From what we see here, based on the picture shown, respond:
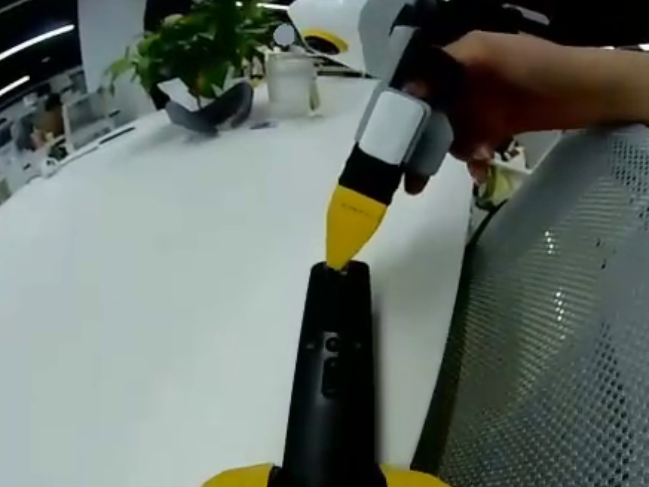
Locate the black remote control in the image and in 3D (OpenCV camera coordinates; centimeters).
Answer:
(330,388), at (0.2, 5.8, 11.7)

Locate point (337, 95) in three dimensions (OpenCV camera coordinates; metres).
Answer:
(0.035, -0.430, 0.837)

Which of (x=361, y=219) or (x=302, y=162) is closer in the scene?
(x=361, y=219)

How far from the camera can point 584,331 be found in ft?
0.318

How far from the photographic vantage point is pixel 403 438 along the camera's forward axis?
118 millimetres

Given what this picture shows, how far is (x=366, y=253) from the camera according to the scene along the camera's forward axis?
23.0 cm

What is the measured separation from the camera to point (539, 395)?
0.329ft

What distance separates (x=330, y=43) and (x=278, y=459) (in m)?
0.223

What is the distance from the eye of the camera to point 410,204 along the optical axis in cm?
29.2

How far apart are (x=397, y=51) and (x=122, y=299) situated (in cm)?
23.7

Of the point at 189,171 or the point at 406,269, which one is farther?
the point at 189,171

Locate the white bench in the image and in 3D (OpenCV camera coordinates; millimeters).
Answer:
(107, 330), at (-153, 52, 176)

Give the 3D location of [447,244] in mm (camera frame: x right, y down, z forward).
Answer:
(98, -2, 239)

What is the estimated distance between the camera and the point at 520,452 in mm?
89

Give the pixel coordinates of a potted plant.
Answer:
(196, 54)

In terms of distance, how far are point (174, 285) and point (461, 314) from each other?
20.4 centimetres

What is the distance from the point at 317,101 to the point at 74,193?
0.486 m

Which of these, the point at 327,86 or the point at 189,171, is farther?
the point at 327,86

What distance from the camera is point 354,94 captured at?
859mm

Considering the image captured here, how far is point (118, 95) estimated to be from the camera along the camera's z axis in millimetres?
2282
